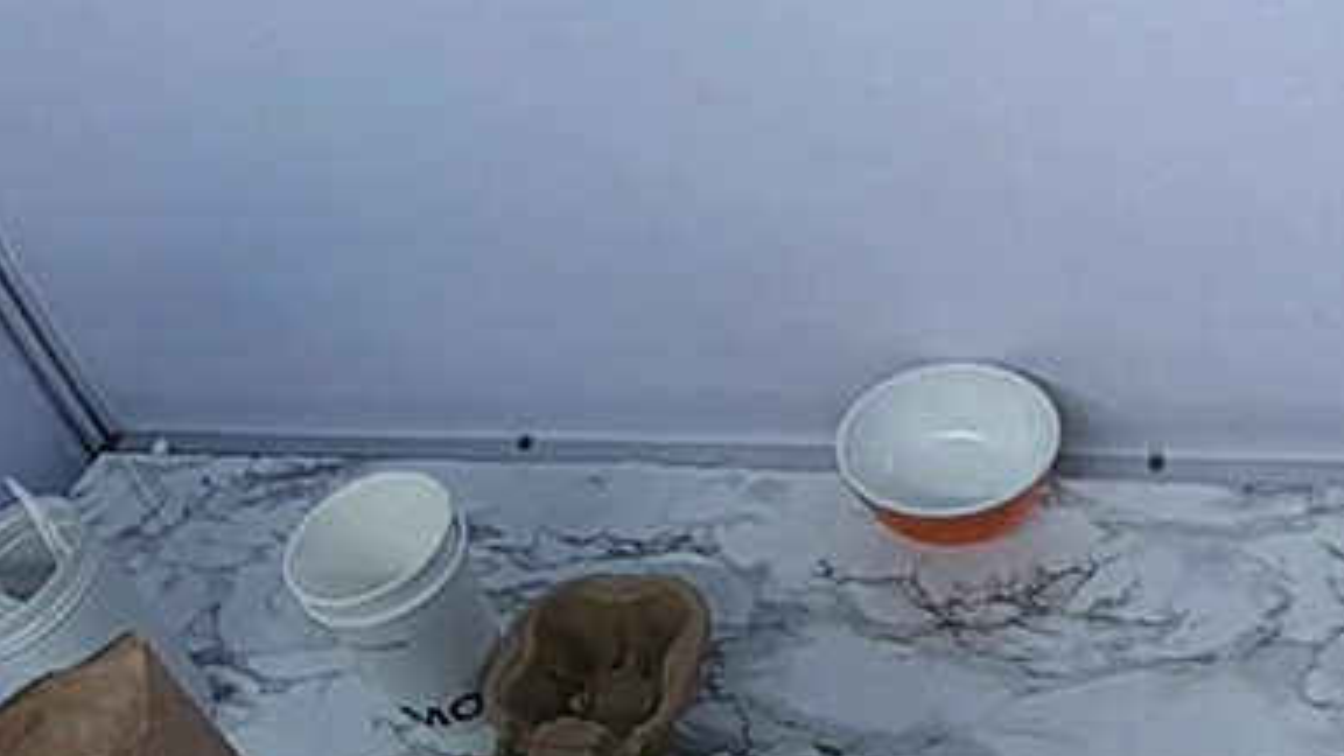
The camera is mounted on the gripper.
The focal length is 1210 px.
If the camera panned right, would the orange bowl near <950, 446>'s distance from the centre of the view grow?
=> No
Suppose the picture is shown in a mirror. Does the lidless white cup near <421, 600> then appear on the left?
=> No
